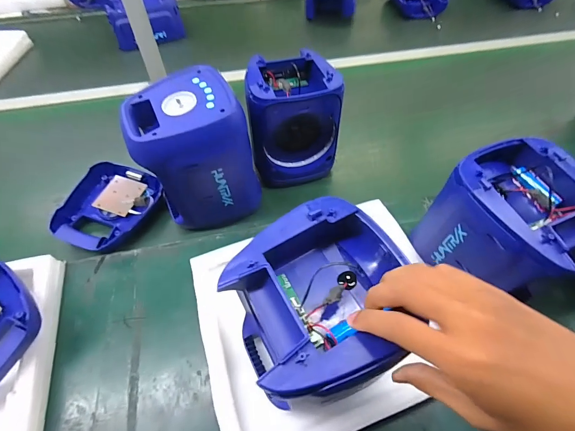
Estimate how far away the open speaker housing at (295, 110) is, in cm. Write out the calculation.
Edge pixels: (302, 49), (301, 184)
Real size ≈ 27.4 cm
Size in the image = sqrt((302 - 301)^2 + (184 - 49)^2) = 135 px
Focal length ≈ 320 px
Depth = focal length * real size / size in the image = 320 * 27.4 / 135 = 64.9 cm
